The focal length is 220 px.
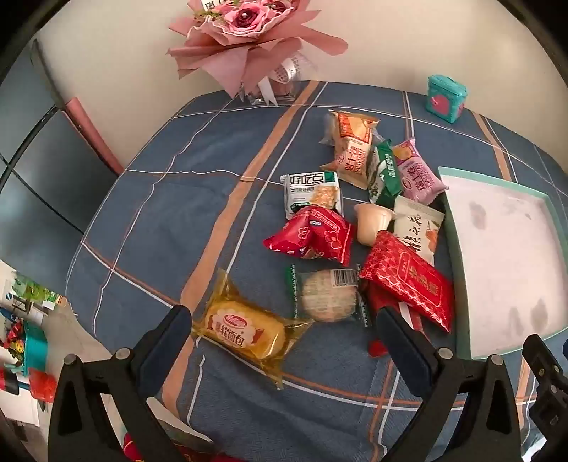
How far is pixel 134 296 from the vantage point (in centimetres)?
18.2

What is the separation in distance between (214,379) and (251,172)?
200mm

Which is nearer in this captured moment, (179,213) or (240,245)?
(240,245)

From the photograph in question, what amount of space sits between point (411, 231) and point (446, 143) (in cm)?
15.2

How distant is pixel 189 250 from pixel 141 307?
7.7 cm

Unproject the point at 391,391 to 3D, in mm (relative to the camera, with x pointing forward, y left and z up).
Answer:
(103, -69, -93)

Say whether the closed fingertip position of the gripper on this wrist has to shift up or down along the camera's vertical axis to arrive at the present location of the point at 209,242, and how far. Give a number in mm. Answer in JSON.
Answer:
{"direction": "up", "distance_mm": 36}

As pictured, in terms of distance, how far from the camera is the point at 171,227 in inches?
8.36

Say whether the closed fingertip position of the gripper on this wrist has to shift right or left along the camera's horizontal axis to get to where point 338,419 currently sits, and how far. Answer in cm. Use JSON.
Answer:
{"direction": "right", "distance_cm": 3.5}

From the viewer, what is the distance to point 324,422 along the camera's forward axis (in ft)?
0.335

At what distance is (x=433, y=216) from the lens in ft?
0.509

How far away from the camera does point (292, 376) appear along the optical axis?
0.123 meters

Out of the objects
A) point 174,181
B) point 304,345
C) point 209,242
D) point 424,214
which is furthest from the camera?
point 174,181

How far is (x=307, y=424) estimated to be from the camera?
0.341 feet

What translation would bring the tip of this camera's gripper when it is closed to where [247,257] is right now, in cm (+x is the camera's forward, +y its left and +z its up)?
(4.4, 2.8, 2.4)

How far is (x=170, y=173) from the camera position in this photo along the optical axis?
0.878 feet

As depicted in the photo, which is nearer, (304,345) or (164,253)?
(304,345)

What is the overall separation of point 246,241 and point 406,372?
0.495ft

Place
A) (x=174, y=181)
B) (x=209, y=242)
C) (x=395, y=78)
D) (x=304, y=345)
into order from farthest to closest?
(x=395, y=78) > (x=174, y=181) > (x=209, y=242) > (x=304, y=345)

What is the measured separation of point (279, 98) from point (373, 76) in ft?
0.744

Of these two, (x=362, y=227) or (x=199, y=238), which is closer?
(x=362, y=227)

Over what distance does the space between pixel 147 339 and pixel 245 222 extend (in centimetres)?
13.9

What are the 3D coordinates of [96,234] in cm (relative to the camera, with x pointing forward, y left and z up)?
(25.9, 30.2, 1.6)

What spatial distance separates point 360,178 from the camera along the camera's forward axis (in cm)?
19.5

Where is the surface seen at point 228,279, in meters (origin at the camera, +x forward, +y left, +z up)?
(0.168, 0.043, -0.028)

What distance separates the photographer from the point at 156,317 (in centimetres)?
16.7

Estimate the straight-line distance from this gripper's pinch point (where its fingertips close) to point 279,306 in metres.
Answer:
0.020
